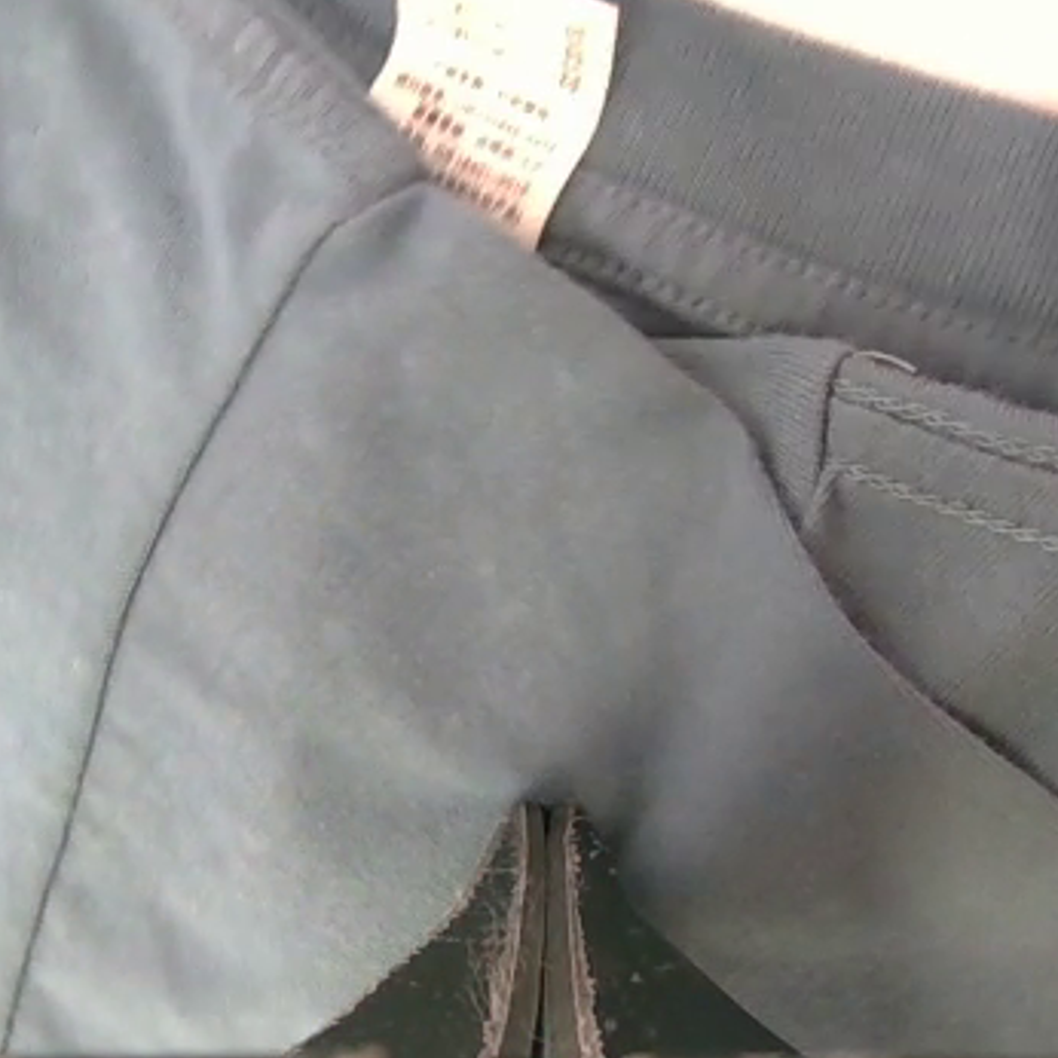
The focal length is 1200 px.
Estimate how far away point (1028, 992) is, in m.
0.131
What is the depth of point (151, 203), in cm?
14.7
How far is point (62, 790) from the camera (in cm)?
16.3
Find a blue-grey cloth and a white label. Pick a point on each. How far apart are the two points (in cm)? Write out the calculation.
Blue-grey cloth: at (129, 521), depth ~ 15.3 cm
White label: at (496, 65), depth ~ 13.4 cm
Difference in the image plane ~ 6.9 cm
Depth difference = 15.3 - 13.4 = 1.9 cm
Total distance = sqrt(difference in the image plane**2 + depth difference**2) = sqrt(6.9**2 + 1.9**2) = 7.2 cm
